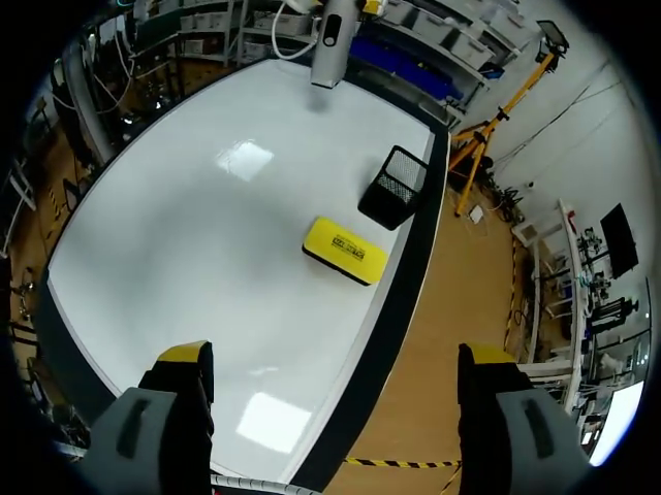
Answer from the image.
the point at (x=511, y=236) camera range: 180.0 cm
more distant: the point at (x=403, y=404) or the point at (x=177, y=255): the point at (x=403, y=404)
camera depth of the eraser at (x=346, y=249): 28.1 cm
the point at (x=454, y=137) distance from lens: 150.1 cm
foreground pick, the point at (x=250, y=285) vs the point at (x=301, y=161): the point at (x=250, y=285)
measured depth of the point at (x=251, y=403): 20.3 cm
